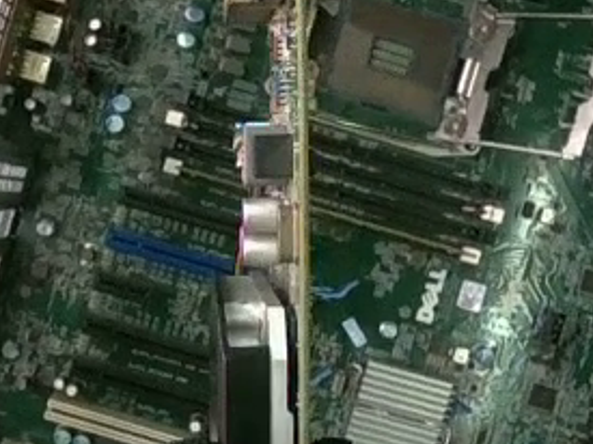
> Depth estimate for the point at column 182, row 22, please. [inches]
15.2 inches
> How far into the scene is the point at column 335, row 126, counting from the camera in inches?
15.5 inches
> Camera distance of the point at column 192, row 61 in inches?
15.3 inches
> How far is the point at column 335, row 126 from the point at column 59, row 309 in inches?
6.0 inches
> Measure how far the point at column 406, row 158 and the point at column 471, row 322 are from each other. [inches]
3.2 inches
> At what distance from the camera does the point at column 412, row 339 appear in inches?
15.8 inches
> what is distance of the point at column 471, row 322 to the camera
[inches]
15.9 inches
